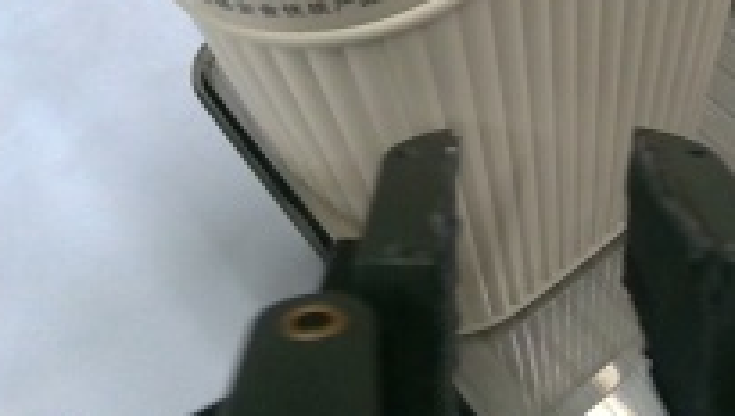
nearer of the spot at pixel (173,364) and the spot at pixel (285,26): The spot at pixel (285,26).
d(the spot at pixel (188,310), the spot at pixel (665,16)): 14.6 centimeters.
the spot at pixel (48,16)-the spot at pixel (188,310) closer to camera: The spot at pixel (188,310).
